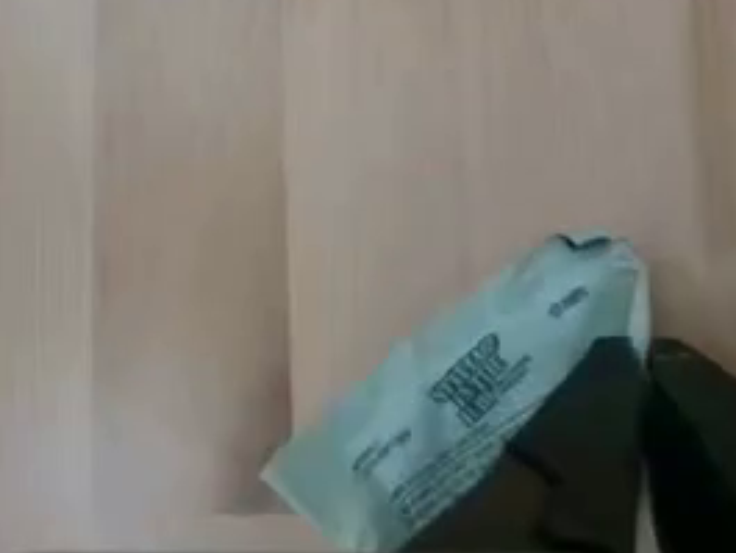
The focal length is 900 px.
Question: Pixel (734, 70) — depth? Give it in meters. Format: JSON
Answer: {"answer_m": 0.111}

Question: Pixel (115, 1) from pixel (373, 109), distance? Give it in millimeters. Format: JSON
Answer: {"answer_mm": 72}

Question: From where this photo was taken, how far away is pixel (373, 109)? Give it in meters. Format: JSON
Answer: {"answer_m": 0.144}

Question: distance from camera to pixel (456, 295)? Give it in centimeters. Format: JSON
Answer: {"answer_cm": 13.2}

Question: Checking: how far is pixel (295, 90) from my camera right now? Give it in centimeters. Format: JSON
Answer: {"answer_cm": 15.5}

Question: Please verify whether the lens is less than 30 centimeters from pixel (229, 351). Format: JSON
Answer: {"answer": true}

